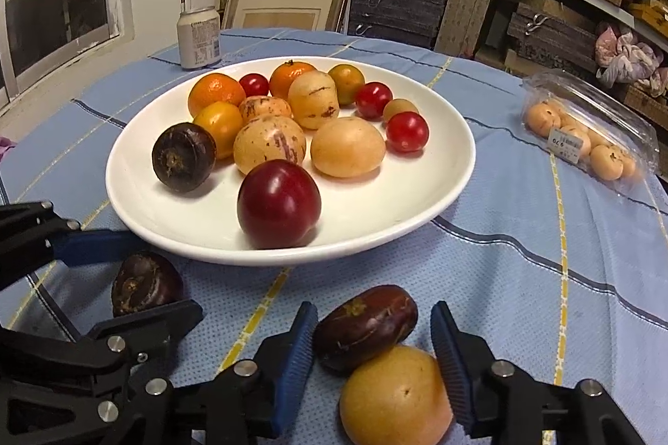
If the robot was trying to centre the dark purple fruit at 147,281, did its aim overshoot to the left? No
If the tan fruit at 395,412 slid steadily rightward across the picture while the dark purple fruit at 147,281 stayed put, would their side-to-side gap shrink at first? No
